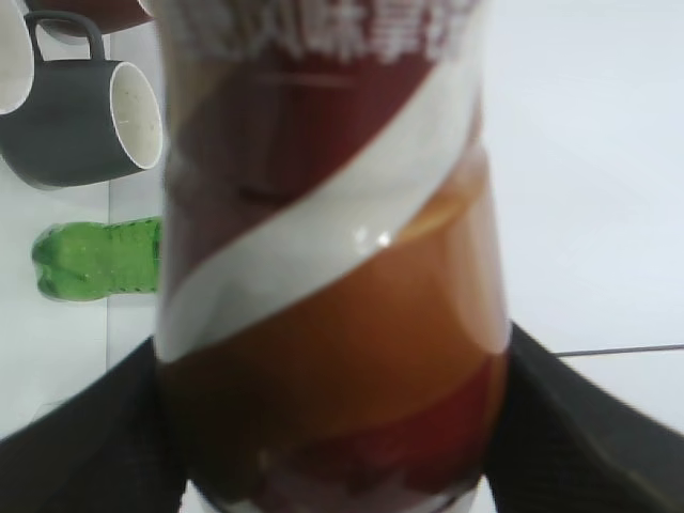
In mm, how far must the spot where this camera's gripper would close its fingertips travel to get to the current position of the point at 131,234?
304

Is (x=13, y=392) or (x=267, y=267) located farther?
(x=13, y=392)

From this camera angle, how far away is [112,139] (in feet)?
1.16

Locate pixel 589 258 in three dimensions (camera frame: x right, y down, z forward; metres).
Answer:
(0.229, 0.020, 0.494)

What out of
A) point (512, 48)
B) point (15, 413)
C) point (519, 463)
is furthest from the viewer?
point (512, 48)

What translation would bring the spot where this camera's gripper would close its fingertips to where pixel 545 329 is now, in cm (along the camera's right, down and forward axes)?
(19.0, 6.2, 37.4)

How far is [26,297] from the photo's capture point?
367mm

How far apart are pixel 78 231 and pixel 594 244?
44.3 centimetres

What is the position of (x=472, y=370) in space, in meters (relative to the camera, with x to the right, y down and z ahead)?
(0.019, 0.020, 0.078)

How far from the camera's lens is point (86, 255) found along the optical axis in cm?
38.4

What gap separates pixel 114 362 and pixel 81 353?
0.04 metres

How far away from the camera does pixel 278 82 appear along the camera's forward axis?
0.212 ft

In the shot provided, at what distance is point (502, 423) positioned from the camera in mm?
95

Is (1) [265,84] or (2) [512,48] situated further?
(2) [512,48]

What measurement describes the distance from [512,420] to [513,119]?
0.44m

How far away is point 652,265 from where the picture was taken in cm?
49.3

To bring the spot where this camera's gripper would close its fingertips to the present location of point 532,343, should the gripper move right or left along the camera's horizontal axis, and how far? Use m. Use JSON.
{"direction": "right", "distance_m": 0.036}

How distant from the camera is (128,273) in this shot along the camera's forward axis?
0.38 metres

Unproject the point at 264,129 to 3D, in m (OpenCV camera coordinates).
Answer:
(-0.010, -0.014, 0.066)

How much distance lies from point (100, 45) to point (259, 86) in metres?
0.35

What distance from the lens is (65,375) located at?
41.0 cm

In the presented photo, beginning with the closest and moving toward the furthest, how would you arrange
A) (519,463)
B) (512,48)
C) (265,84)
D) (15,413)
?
1. (265,84)
2. (519,463)
3. (15,413)
4. (512,48)

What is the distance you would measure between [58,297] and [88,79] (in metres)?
0.16

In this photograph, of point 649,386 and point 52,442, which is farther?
point 649,386

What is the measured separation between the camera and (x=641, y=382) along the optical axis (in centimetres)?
49.5

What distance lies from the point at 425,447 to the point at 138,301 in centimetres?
45.4

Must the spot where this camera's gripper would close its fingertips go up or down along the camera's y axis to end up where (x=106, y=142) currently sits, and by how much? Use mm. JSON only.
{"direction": "up", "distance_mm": 89}
